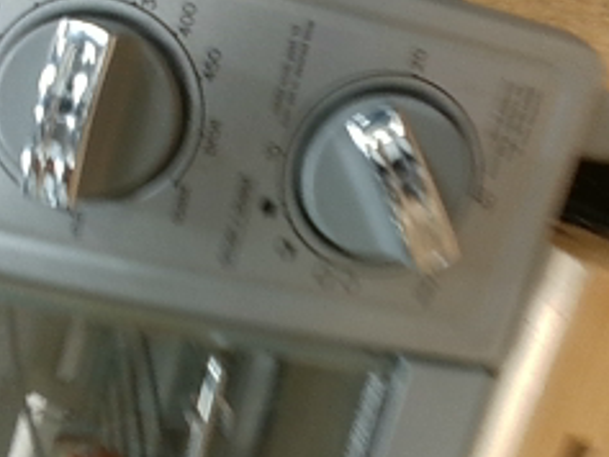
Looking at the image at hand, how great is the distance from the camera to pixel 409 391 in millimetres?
187

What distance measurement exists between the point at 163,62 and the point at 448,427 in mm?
109

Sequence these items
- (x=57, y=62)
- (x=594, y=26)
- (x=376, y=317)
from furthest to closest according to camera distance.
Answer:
(x=594, y=26) → (x=376, y=317) → (x=57, y=62)

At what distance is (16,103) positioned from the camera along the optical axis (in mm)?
147

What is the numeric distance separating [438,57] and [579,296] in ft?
0.209

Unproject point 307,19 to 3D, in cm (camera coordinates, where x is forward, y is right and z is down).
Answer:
(15.7, 0.0, -4.2)

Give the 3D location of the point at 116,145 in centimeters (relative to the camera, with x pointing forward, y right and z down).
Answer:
(15.1, -3.6, -1.6)

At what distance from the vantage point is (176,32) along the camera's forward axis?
15.4 centimetres

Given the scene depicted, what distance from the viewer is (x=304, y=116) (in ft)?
0.531

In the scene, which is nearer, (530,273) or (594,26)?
(530,273)

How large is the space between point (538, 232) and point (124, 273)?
93 mm

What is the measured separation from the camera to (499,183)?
174mm

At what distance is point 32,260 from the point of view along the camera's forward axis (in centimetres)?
16.4

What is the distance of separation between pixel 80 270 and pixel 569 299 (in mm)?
109

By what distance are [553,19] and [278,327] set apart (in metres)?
0.212

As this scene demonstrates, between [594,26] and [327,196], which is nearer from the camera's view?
[327,196]

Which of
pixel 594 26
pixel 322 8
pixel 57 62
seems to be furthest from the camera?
pixel 594 26

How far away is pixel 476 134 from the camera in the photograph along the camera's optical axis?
17.0cm

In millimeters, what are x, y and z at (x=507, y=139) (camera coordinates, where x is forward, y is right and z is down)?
(171, 44, -19)

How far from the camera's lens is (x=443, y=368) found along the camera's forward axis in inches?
7.33

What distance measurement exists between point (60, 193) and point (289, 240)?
5.0 centimetres

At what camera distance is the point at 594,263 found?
0.596ft
